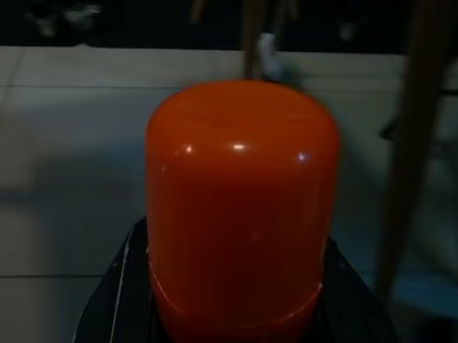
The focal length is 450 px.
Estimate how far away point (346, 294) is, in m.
0.070
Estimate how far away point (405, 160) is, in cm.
57.7
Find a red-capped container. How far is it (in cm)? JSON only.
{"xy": [241, 154], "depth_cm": 5.7}
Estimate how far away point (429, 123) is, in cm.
53.5
